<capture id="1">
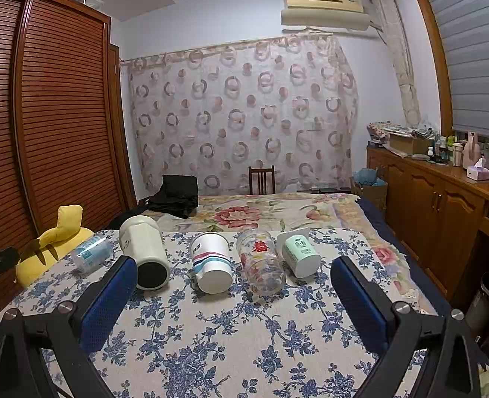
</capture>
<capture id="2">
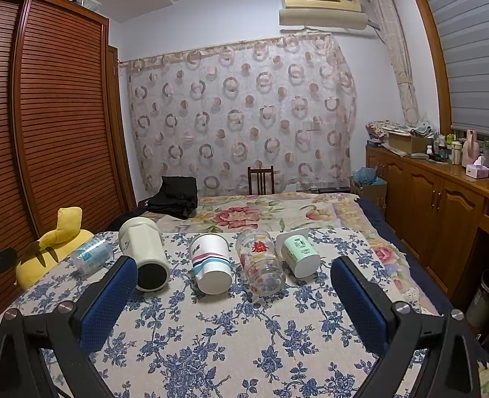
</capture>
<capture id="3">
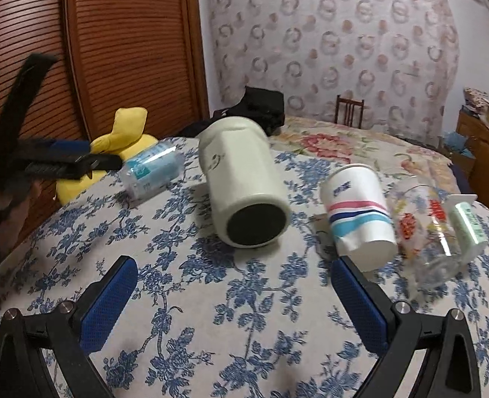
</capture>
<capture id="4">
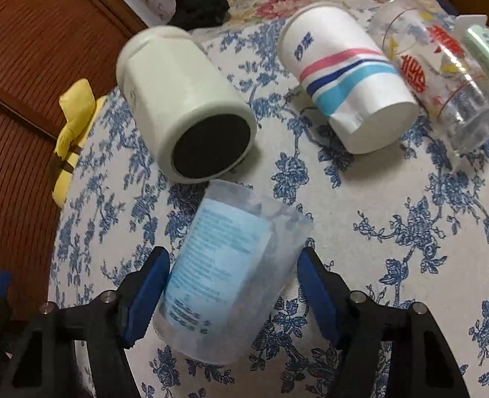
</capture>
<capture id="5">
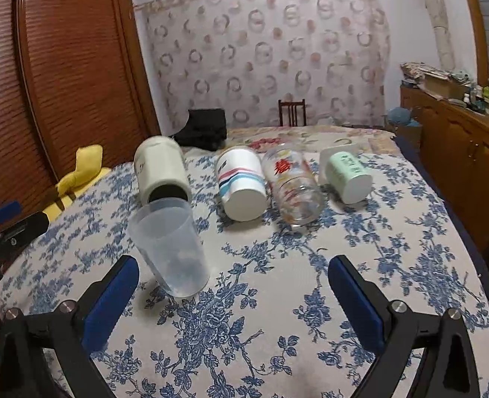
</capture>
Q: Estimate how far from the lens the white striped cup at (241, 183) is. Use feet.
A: 0.9 feet
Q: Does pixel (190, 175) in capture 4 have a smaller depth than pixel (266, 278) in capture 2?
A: yes
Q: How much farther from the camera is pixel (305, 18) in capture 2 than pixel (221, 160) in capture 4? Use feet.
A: 4.7 feet
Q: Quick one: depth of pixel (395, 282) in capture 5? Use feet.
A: 0.6 feet
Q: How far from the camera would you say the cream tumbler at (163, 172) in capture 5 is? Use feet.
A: 0.9 feet
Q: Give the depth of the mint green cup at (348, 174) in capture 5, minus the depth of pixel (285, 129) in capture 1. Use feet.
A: -5.9 feet
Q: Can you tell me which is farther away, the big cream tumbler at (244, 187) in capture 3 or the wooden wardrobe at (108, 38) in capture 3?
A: the wooden wardrobe
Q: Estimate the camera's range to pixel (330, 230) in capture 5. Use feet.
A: 0.8 feet
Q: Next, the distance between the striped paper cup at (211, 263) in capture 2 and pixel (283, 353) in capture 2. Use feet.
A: 0.5 feet
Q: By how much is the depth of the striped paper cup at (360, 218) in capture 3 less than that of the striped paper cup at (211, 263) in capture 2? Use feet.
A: 0.5 feet
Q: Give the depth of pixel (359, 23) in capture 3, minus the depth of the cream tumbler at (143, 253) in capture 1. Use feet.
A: 3.1 feet
